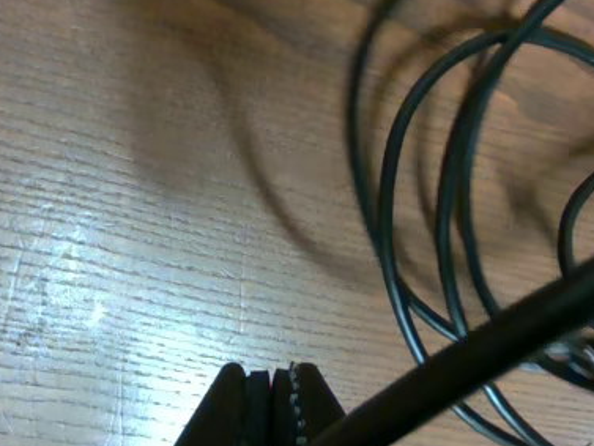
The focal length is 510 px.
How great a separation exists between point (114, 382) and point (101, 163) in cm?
7.8

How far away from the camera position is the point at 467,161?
0.601ft

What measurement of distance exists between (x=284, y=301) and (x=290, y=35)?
90mm

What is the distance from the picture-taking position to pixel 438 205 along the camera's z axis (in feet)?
0.604

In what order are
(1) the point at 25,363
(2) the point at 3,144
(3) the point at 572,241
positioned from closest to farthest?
1. (2) the point at 3,144
2. (1) the point at 25,363
3. (3) the point at 572,241

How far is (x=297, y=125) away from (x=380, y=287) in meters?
0.068

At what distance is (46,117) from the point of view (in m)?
0.148

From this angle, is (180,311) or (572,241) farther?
(572,241)

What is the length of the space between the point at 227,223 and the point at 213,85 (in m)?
0.045

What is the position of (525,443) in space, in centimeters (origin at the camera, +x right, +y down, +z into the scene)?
(9.4, 9.1, 21.7)

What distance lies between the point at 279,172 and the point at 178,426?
0.331 ft

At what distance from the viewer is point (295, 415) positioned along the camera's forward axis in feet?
0.249

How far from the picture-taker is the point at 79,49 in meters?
0.145

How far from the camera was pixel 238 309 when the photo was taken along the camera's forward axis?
18.0 cm

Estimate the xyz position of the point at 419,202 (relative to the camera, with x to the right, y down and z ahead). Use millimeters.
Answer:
(43, -7, 184)

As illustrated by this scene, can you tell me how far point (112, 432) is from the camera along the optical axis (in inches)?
7.20

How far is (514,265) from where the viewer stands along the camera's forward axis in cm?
20.1

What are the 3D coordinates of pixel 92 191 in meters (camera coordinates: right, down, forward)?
(-0.064, -0.010, 0.157)

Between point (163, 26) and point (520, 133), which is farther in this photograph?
point (520, 133)

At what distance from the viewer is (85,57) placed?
5.75 inches

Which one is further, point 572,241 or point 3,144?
point 572,241

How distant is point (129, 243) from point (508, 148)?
135 millimetres

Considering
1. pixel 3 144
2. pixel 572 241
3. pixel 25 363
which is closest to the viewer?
pixel 3 144
